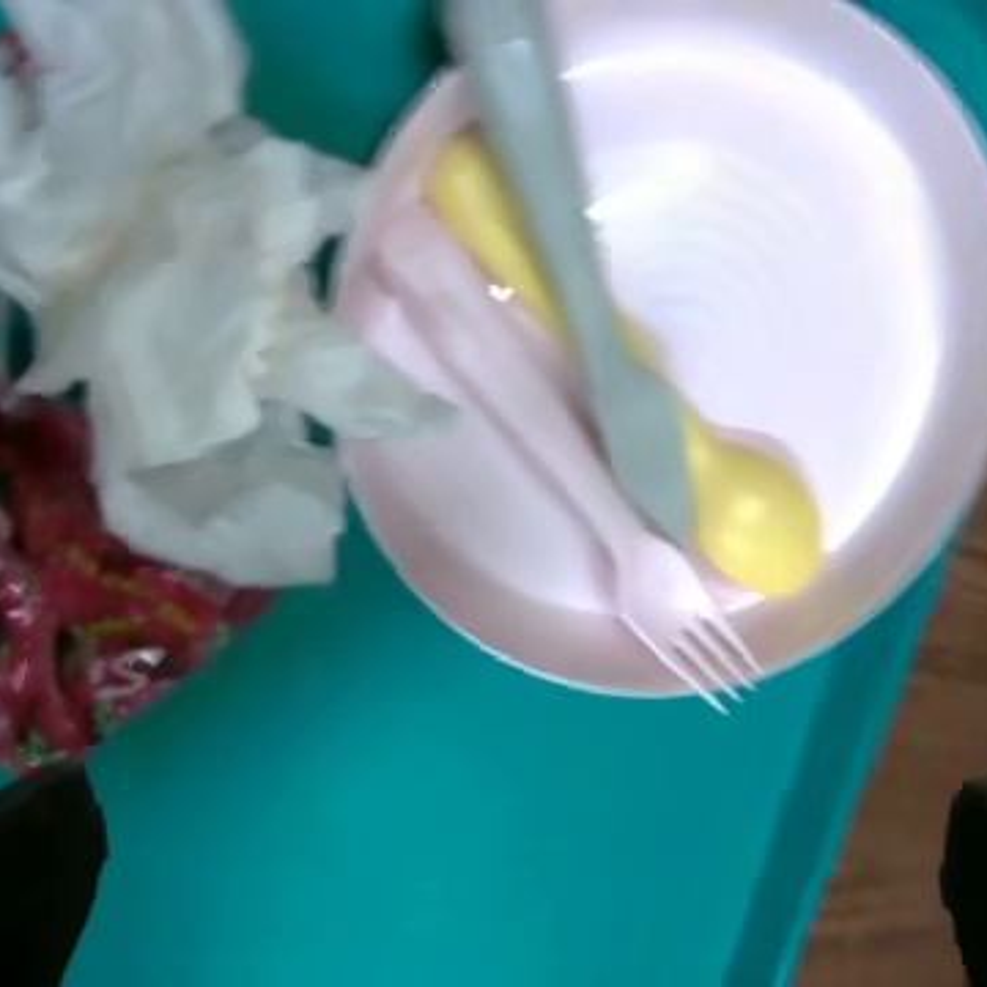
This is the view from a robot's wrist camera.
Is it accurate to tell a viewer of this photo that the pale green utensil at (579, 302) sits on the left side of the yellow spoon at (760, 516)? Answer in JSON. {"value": "yes"}
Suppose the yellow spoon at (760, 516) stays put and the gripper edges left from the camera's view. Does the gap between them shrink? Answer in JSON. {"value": "no"}
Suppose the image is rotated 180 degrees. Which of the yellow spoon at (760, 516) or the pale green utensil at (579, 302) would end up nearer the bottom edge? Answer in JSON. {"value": "the pale green utensil"}
